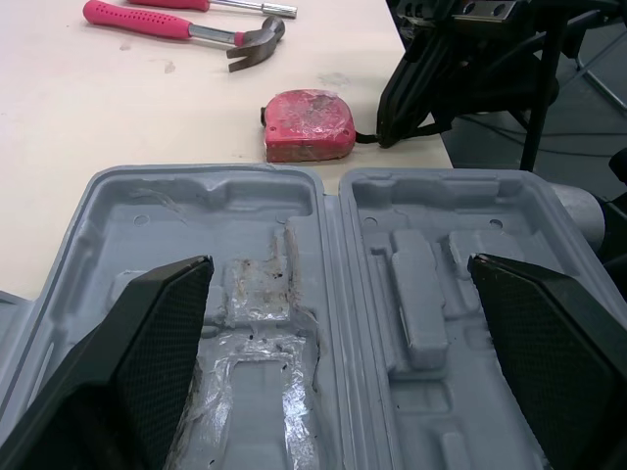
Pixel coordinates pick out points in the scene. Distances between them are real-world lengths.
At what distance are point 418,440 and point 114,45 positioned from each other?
0.373 m

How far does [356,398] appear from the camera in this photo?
5.58 inches

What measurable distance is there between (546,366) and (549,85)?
0.953 m

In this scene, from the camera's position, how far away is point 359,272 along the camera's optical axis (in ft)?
0.579

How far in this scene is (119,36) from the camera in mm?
341

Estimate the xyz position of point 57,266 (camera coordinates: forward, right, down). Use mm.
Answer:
(160, -107, 12)

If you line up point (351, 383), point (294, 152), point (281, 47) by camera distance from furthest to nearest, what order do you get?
point (281, 47) > point (294, 152) > point (351, 383)

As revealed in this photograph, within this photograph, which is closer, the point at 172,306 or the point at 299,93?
the point at 172,306

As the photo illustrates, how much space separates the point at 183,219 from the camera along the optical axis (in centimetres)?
19.7

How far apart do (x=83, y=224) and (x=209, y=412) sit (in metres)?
0.106

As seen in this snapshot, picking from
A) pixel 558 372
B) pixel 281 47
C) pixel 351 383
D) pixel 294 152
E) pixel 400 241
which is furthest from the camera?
pixel 281 47

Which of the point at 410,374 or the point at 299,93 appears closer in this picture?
the point at 410,374

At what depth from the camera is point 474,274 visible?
3.99 inches

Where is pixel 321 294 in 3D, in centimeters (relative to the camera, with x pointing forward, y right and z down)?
(16.9, 0.4, 2.5)

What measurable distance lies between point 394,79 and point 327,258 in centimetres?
13.4

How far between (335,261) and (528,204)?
11.4 centimetres

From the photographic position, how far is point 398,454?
0.126 meters

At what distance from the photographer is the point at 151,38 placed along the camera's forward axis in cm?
34.0

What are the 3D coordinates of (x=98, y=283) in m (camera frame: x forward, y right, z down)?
(0.173, -0.097, 0.021)

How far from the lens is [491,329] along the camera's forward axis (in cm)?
9.3

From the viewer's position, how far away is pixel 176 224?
19.4cm

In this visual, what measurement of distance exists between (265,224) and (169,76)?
0.594ft

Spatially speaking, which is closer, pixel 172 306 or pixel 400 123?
pixel 172 306
